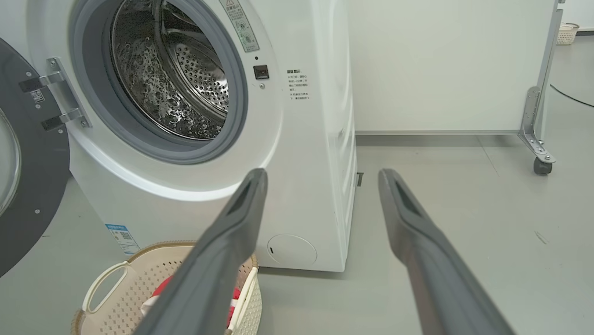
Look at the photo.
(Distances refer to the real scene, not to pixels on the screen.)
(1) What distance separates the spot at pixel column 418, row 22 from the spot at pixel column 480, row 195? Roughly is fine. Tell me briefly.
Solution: About 533 millimeters, straight-line.
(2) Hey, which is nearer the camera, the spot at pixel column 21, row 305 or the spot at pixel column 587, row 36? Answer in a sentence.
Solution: The nearer one is the spot at pixel column 21, row 305.
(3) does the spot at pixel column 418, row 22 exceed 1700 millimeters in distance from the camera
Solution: no
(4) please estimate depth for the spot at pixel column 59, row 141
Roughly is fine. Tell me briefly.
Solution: Somewhere near 508 millimeters.
